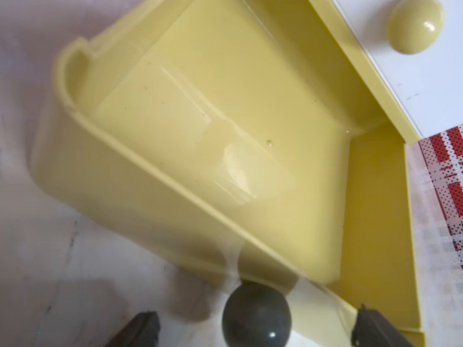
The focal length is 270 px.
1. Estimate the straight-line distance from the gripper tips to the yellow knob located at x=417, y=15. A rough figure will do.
Close to 16cm.
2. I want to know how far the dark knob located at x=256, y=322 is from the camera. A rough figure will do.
10cm.
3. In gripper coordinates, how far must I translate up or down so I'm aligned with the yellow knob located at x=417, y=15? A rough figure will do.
It's 9cm up.
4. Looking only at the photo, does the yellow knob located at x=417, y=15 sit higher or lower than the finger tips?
The yellow knob located at x=417, y=15 is higher in the photo.
